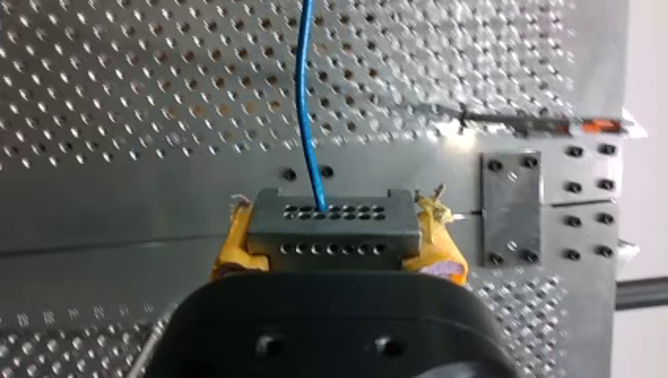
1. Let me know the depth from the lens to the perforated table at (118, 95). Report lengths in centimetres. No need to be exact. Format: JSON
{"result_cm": 38}
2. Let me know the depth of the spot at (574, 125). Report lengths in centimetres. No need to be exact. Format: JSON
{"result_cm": 41}
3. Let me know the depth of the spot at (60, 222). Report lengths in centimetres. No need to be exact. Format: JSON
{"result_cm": 39}
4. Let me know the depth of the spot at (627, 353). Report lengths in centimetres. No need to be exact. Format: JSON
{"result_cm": 53}
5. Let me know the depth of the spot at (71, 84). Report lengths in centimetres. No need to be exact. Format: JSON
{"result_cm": 37}
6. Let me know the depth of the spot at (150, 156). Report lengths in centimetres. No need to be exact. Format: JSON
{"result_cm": 39}
